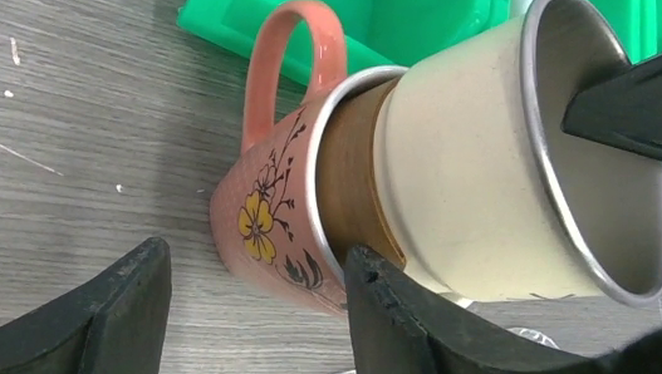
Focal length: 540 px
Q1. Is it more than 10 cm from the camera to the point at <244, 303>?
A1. yes

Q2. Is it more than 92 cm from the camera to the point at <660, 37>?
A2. no

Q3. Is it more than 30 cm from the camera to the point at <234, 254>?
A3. no

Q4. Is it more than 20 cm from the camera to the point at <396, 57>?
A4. yes

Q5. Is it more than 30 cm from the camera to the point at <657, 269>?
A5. no

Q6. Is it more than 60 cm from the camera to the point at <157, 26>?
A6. no

